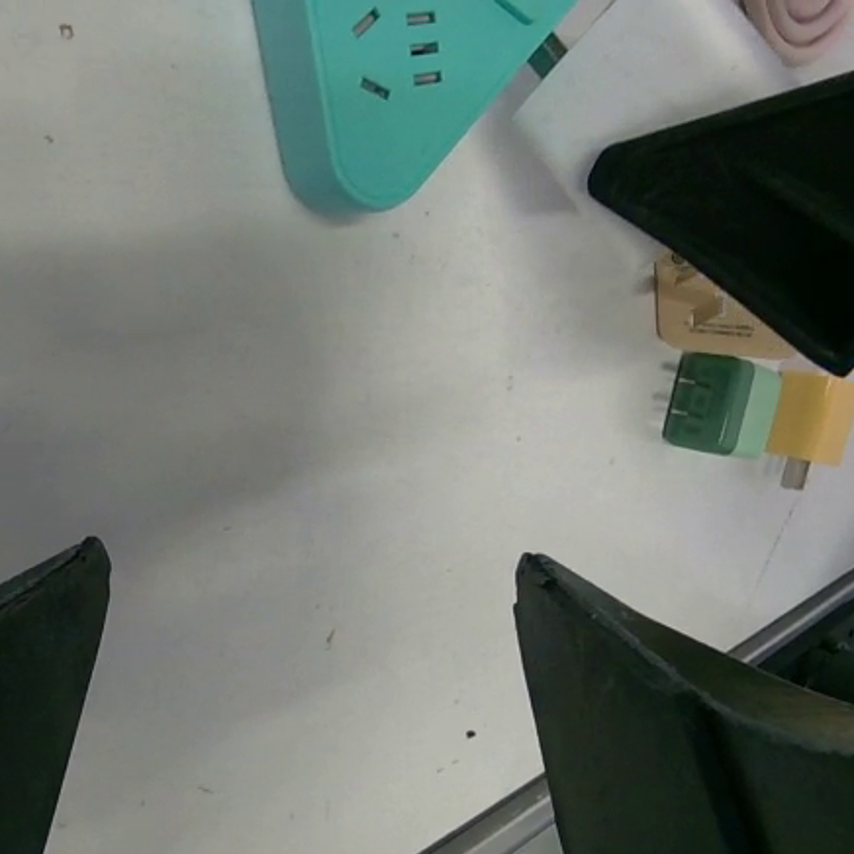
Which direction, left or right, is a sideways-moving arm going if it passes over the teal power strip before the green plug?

right

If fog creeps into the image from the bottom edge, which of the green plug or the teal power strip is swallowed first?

the green plug

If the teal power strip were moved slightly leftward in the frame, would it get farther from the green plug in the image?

yes

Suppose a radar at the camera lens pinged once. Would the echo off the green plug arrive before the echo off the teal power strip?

no

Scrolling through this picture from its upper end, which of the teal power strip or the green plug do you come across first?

the teal power strip

